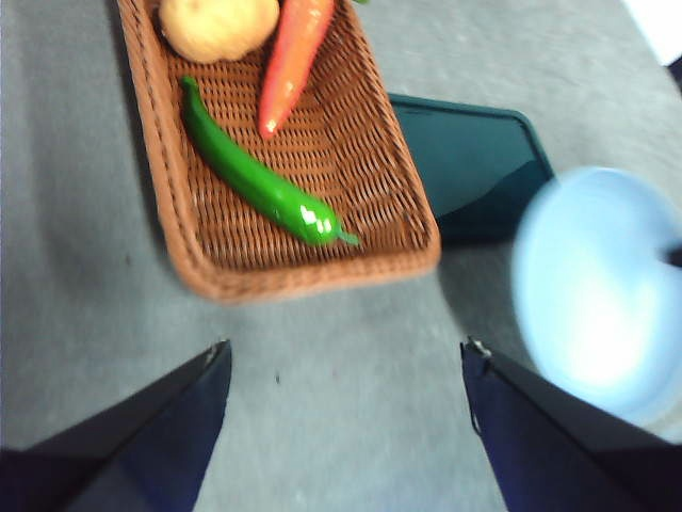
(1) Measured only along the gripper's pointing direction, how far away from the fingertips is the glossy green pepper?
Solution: approximately 0.219m
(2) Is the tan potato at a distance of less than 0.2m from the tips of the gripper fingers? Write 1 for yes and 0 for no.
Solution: 0
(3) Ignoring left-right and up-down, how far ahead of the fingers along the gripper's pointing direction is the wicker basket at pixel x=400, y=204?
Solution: approximately 0.246m
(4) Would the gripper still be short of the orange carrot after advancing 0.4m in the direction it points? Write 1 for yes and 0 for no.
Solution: 0
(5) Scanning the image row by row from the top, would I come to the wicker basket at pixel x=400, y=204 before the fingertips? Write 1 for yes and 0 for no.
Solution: 1
